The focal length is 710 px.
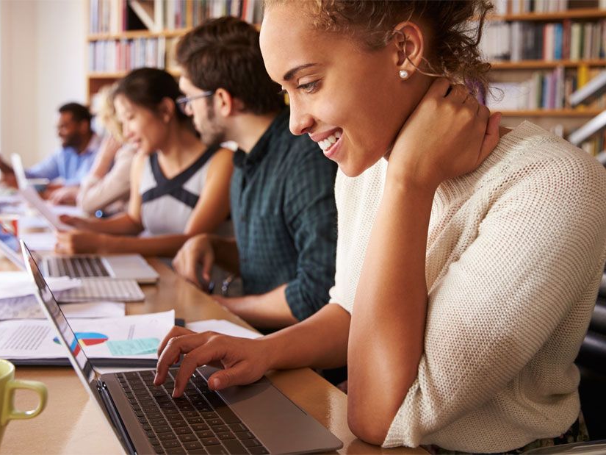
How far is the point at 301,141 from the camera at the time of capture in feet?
5.56

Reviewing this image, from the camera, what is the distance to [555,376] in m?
0.87

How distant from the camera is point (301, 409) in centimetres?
81

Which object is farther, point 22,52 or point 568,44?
point 22,52

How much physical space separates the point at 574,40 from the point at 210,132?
2757 millimetres

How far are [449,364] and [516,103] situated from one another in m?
3.62

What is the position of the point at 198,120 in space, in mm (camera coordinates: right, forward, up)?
(-296, 2006, 302)

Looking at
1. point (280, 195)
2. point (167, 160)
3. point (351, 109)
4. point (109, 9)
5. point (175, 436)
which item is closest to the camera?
point (175, 436)

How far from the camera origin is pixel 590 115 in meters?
4.05

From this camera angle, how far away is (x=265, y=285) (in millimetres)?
1809

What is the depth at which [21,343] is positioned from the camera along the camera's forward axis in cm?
102

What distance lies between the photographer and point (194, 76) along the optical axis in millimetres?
1968

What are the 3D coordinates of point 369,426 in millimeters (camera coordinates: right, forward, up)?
(70, 748, -209)

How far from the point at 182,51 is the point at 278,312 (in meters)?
0.86

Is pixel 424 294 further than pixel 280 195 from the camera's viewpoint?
No

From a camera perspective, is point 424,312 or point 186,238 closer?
point 424,312

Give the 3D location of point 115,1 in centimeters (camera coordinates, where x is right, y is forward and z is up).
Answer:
(-130, 490, 157)

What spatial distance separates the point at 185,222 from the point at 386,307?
1.69 meters

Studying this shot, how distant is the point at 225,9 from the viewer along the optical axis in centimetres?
463

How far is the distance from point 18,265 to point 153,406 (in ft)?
3.33

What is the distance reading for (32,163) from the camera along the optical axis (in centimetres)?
582

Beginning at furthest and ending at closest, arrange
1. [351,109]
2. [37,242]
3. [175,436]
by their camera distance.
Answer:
[37,242] > [351,109] > [175,436]

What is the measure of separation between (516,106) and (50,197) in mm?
2786
